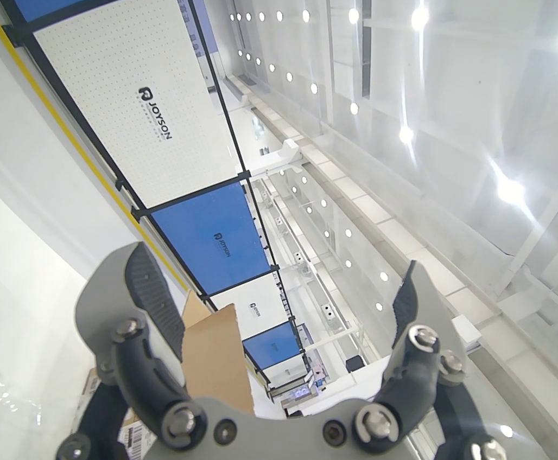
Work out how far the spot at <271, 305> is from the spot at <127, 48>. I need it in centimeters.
Somewhere around 325.4 centimeters.
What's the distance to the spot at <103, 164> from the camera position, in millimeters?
2209 millimeters or so.
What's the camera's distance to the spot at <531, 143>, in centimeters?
It's roughly 370.4 centimeters from the lens.
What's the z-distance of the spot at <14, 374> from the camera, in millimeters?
The spot at <14, 374> sits about 296 millimeters away.
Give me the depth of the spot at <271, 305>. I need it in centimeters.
Around 381.0 centimeters.
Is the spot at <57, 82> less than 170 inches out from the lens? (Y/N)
Y.
